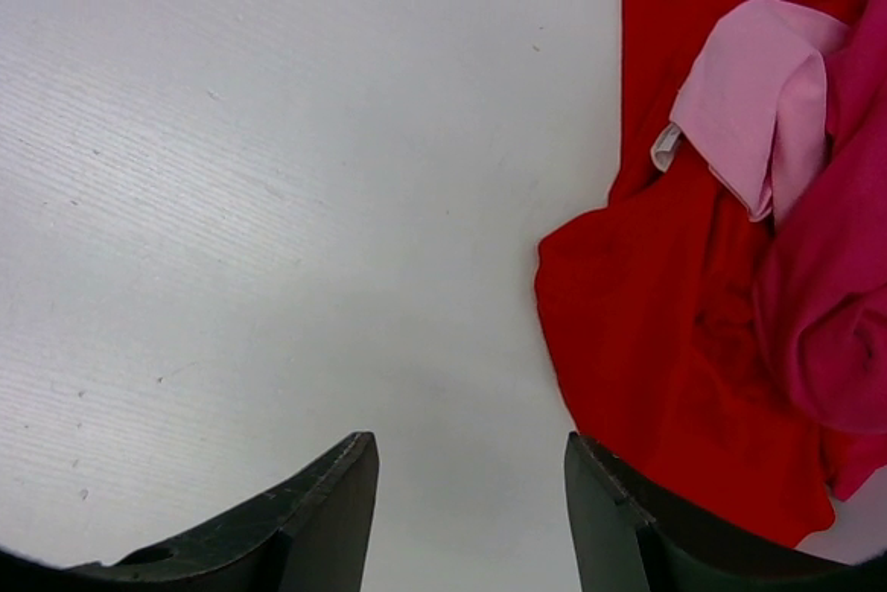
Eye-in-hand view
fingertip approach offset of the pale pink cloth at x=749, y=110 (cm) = 19.6
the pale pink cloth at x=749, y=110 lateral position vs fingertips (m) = right by 0.133
